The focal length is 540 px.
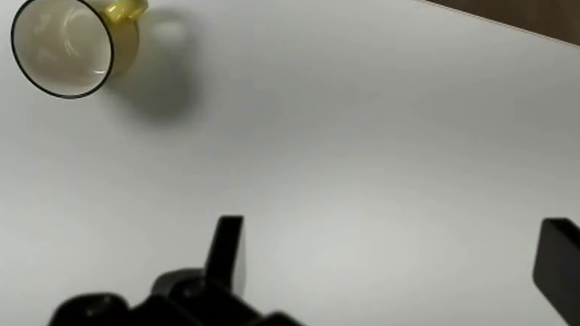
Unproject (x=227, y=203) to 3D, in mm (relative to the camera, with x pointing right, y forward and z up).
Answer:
(-74, 646, -49)

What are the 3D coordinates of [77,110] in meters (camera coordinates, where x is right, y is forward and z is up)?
(-0.242, 0.622, 0.060)

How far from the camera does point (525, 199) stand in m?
0.618

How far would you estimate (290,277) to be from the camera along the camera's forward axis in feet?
2.203

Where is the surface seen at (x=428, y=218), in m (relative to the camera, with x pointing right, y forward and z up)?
(0.161, 0.634, -0.065)

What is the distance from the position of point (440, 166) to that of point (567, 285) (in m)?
0.482

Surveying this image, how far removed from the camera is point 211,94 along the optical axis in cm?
60.4

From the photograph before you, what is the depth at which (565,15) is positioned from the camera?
49.36 inches

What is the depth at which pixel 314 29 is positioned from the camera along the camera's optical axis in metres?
0.573

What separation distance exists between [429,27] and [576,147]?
0.693 ft

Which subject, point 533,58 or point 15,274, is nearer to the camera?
point 533,58

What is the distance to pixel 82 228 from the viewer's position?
0.672 metres

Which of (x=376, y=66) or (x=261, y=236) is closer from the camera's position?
(x=376, y=66)

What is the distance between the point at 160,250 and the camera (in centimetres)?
67.3

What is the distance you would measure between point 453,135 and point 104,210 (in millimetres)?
419

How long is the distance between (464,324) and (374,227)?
0.575ft

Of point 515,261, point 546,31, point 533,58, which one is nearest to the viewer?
point 533,58

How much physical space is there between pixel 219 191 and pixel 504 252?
344mm

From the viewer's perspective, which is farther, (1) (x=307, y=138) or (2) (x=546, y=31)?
(2) (x=546, y=31)

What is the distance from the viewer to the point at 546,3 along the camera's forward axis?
124.9 centimetres

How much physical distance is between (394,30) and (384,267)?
28.0cm

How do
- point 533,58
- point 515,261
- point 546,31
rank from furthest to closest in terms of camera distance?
point 546,31 > point 515,261 > point 533,58

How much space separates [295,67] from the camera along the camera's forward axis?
23.13 inches
